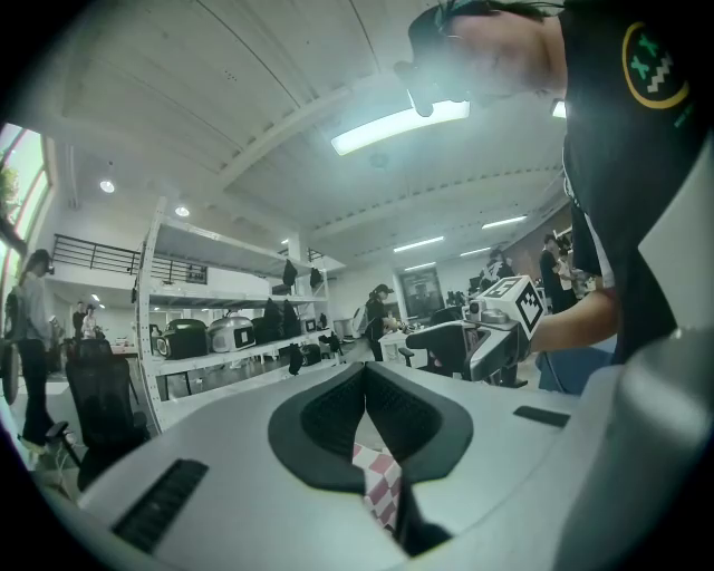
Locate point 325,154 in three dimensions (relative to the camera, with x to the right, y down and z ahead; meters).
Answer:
(-0.386, -1.465, 1.632)

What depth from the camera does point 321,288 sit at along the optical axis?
2.469m

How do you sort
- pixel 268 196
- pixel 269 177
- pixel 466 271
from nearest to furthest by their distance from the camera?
pixel 269 177
pixel 268 196
pixel 466 271

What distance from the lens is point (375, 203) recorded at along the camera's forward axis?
280.9 centimetres

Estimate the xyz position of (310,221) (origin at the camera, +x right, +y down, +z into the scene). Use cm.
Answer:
(-89.6, -113.4, 295.7)

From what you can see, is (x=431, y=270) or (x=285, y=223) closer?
(x=285, y=223)

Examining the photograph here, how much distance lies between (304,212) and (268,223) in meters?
0.626

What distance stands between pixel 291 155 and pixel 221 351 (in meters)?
2.006

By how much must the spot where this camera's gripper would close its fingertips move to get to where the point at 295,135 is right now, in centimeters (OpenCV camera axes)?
(-64.3, -151.7, 118.6)

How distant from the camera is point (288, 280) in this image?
1632 mm

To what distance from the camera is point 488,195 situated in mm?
2694

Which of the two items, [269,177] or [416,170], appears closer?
[269,177]

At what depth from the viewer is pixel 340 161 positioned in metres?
1.778

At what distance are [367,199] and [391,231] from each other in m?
1.434

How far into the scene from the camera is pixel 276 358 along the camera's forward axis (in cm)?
383.8

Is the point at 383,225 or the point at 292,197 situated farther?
the point at 383,225

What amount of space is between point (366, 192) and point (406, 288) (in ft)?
11.633

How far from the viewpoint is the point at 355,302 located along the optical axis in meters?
5.369

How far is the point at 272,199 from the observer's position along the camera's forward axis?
6.996ft

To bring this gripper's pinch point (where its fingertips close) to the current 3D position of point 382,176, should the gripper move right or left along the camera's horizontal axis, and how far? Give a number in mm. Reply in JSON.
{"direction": "right", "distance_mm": 323}

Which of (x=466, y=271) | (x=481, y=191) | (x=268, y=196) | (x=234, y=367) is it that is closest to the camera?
(x=268, y=196)

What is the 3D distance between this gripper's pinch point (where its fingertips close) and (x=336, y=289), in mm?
5445

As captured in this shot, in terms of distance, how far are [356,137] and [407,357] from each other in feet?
6.583

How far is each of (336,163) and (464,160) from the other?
1.856m

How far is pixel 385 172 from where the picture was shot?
2.084 m

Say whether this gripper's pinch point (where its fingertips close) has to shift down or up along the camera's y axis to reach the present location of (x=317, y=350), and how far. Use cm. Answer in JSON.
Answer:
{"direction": "down", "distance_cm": 87.4}

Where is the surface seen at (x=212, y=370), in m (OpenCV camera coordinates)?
(-3.308, 2.008, 2.821)
